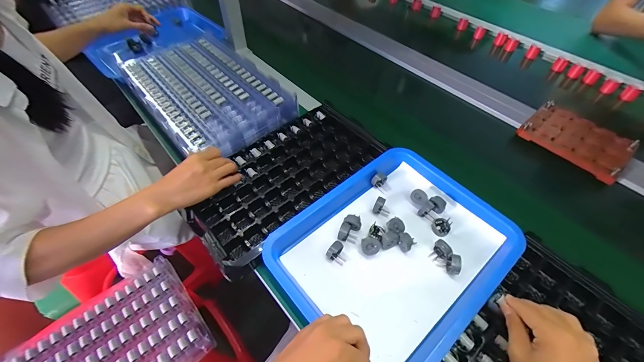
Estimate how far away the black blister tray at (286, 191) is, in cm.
52.2
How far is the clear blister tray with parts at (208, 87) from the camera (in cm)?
62.9
